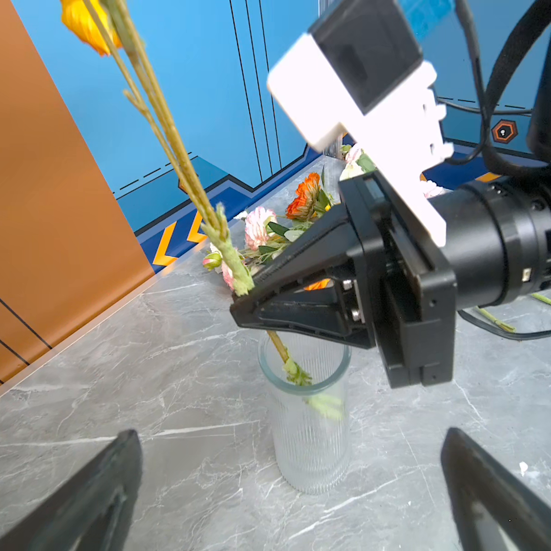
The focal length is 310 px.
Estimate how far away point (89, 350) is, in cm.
48.4
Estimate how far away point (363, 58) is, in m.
0.098
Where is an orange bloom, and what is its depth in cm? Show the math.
Pixel: (299, 211)
Edge pixels: (295, 219), (318, 175)
Apparent size = sqrt((318 - 295)^2 + (219 - 175)^2) = 50 px
Actual size ≈ 8.5 cm
Distance from the camera = focal length * actual size / apparent size = 310 * 8.5 / 50 = 52.7 cm
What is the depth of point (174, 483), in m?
0.347
